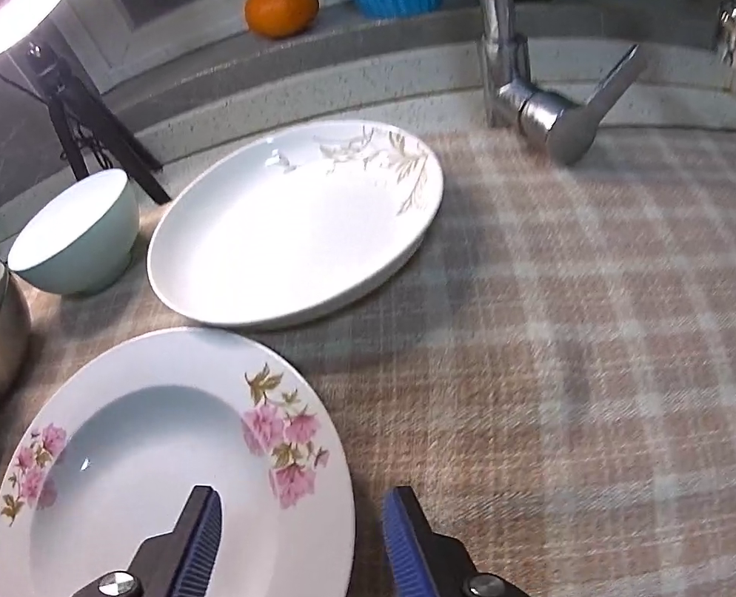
In camera coordinates, the checked cloth at (631, 348) has a depth of 18.9 centimetres.
In camera coordinates, the surface at (65, 311) has a depth of 29.6 centimetres.
In camera coordinates, the surface at (180, 297) has a depth of 23.7 centimetres.
In camera coordinates, the tap at (514, 49) has a depth of 26.2 centimetres.
In camera coordinates, the surface at (566, 248) has a depth of 23.2 centimetres.
In camera coordinates, the surface at (278, 264) has a depth of 26.7 centimetres.
From the lens, the surface at (571, 172) is about 27.0 centimetres away.
